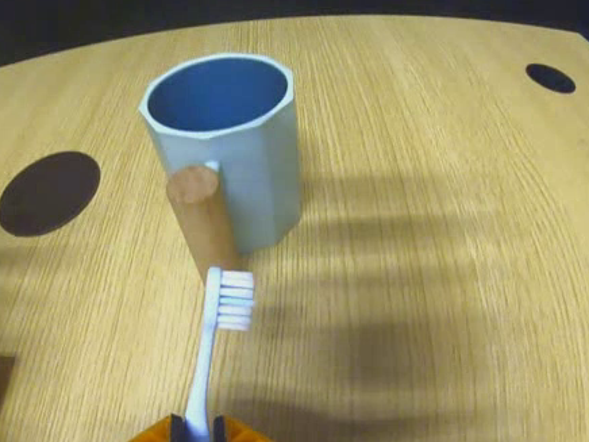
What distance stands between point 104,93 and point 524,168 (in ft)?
1.310

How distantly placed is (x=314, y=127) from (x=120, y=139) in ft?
0.545

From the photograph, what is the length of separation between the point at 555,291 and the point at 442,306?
8.6 cm

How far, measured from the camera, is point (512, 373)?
0.711 feet

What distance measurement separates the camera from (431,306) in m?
0.247

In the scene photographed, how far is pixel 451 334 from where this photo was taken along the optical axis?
0.235 meters

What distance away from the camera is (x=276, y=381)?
22.0cm

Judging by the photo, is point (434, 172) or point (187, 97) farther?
point (434, 172)

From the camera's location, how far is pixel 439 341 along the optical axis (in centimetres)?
23.3

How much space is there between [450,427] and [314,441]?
75mm

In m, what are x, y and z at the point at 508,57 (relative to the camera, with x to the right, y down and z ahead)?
(0.250, -0.202, 0.412)

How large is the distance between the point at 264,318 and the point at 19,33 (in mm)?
512

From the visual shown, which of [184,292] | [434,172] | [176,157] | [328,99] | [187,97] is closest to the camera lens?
[176,157]

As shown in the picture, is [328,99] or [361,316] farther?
[328,99]

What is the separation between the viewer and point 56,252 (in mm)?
281

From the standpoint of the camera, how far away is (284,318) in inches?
9.58

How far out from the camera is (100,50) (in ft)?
1.516

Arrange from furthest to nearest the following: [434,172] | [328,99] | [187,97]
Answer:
[328,99]
[434,172]
[187,97]

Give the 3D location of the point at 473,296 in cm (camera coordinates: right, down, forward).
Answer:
(11.3, 5.0, 24.9)

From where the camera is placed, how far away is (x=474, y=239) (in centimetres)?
27.4

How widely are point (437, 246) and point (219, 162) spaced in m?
0.159

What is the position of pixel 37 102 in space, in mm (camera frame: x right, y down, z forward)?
(-278, -157, 404)

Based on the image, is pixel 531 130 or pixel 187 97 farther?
pixel 531 130
